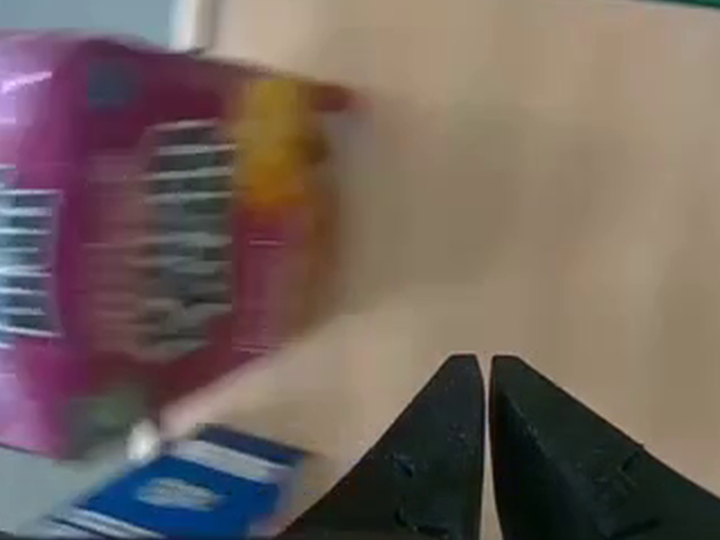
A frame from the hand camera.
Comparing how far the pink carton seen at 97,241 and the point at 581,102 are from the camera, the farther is the point at 581,102.
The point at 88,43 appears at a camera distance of 120 mm.
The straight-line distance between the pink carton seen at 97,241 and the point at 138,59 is 33 mm.
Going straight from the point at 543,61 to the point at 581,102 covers 16 mm.
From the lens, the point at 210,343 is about 168 mm away.
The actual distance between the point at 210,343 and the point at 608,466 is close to 114 mm.
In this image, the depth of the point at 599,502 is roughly 62 mm.
